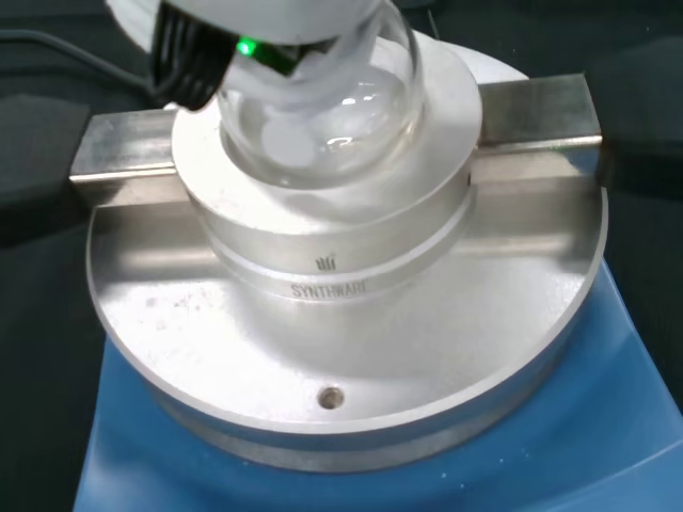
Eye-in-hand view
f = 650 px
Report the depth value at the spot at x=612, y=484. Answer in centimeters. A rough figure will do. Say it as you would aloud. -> sixteen centimetres
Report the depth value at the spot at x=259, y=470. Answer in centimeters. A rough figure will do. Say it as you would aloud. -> seventeen centimetres
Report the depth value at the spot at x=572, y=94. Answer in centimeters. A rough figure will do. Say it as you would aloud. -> sixteen centimetres
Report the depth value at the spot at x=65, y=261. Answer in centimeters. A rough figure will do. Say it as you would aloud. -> twenty-nine centimetres
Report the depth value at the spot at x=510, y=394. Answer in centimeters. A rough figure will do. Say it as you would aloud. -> fifteen centimetres
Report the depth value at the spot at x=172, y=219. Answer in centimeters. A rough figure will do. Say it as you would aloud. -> eighteen centimetres
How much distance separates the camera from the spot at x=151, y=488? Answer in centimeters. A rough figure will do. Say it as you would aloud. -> seventeen centimetres
